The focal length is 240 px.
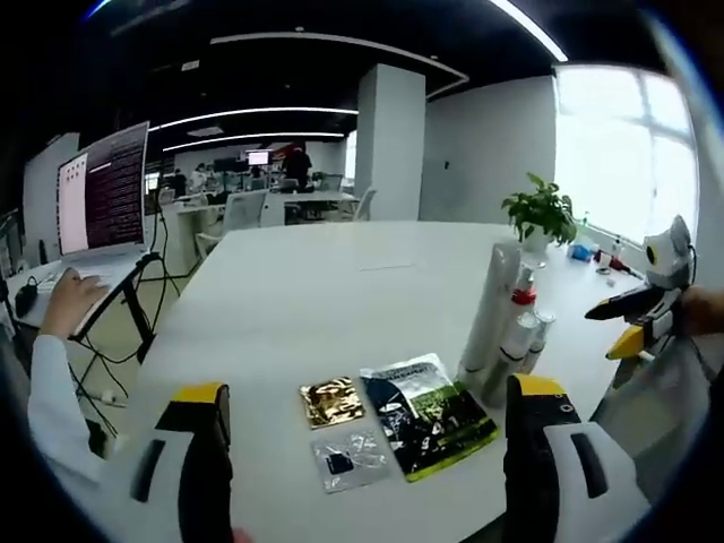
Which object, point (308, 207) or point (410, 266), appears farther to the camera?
point (308, 207)

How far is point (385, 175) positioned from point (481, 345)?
117.28 inches

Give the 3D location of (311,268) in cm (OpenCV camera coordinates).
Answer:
(-14.2, -0.8, 61.2)

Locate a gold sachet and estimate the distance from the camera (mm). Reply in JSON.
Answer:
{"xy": [332, 399], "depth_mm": 248}

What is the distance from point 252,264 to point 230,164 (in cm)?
520.3

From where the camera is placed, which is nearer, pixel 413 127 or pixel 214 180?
pixel 413 127

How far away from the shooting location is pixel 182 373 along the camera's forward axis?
242 millimetres

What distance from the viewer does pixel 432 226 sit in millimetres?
1226

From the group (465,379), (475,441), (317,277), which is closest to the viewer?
(475,441)

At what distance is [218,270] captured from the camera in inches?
22.49

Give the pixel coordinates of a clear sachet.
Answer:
(341, 462)

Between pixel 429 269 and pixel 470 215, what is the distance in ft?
9.238

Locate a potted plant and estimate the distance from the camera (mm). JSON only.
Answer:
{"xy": [540, 213], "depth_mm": 810}

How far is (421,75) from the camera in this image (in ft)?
8.011

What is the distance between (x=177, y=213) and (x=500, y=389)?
2658 millimetres

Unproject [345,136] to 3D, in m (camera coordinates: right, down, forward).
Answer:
(-0.509, -3.321, 5.202)

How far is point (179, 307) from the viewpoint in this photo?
390 millimetres

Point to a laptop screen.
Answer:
[102,188]

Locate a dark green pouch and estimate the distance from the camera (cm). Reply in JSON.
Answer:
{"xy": [428, 413], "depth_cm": 22.8}

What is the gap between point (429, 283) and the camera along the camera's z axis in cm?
56.2

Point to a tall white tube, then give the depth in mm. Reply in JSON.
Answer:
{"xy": [492, 303], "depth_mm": 215}

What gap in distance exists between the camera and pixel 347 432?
0.208 metres

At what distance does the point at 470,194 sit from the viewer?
2.976 metres
